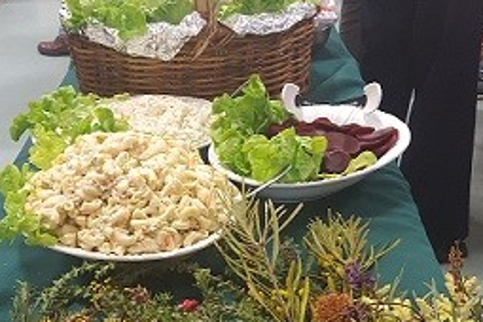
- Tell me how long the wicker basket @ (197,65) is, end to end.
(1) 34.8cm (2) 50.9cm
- 2
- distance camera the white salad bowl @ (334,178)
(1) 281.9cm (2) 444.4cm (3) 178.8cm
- 1
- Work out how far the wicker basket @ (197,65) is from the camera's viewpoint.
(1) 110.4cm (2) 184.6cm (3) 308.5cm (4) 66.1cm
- 3
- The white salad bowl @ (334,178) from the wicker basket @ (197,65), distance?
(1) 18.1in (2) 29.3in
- 1
